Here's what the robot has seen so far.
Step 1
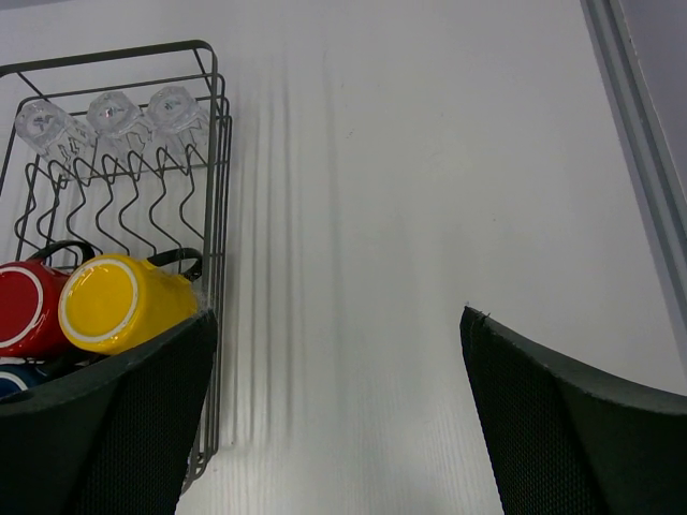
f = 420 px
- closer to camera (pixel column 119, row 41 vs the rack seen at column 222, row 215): rack seen at column 222, row 215
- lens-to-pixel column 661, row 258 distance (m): 0.40
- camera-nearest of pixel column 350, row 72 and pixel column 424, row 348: pixel column 424, row 348
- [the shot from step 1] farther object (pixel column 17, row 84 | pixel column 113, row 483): pixel column 17, row 84
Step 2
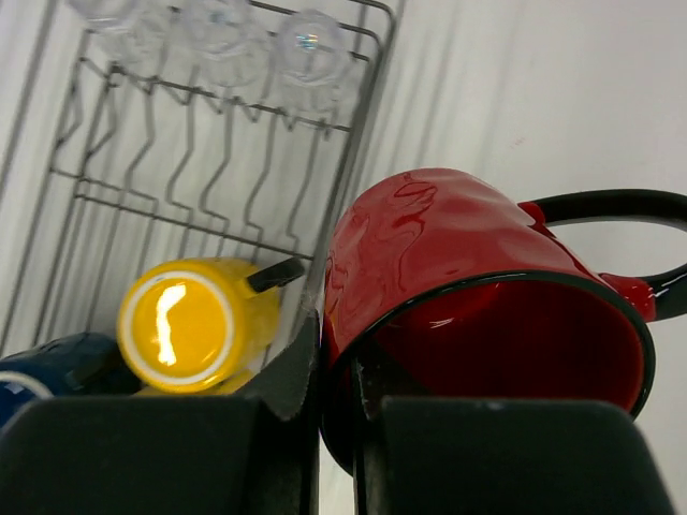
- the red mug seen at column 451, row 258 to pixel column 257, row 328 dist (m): 0.20
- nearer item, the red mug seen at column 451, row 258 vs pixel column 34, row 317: red mug seen at column 451, row 258
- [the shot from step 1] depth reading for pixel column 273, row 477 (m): 0.39
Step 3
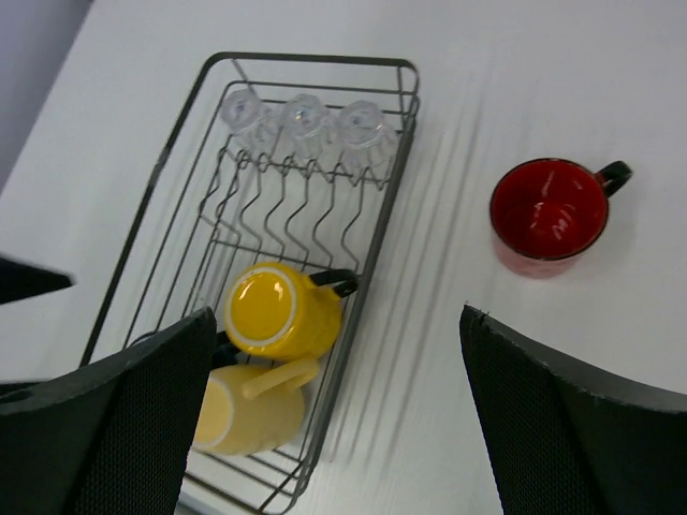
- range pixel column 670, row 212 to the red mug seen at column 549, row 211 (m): 0.10
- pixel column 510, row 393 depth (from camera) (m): 0.10
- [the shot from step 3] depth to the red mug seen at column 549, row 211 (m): 0.40
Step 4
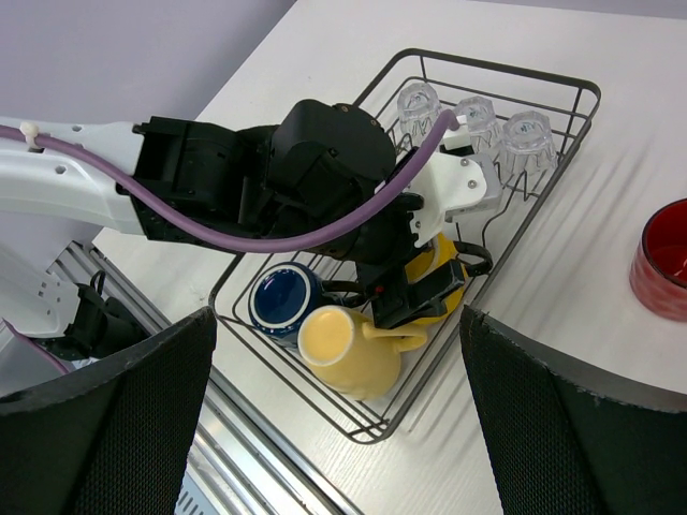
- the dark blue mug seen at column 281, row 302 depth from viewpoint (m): 0.43
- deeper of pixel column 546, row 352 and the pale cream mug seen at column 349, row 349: pale cream mug seen at column 349, row 349
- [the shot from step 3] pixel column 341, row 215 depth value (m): 0.48
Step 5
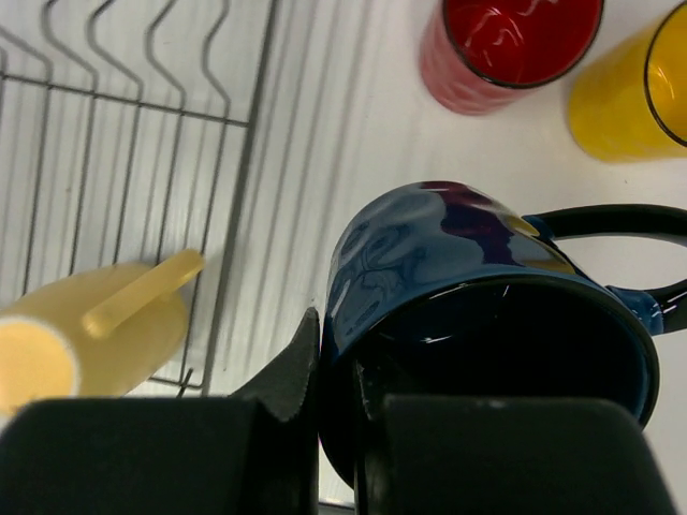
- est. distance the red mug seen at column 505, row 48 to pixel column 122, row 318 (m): 0.30
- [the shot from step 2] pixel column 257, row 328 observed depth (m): 0.28
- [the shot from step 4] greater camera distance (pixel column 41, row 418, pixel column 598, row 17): pixel column 598, row 17
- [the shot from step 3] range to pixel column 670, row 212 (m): 0.38
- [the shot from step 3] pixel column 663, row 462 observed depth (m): 0.06
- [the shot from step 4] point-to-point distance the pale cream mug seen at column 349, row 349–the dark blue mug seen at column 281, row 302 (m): 0.10
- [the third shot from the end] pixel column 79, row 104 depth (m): 0.70
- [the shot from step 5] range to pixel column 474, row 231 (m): 0.11
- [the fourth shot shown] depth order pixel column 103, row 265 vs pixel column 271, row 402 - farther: pixel column 103, row 265
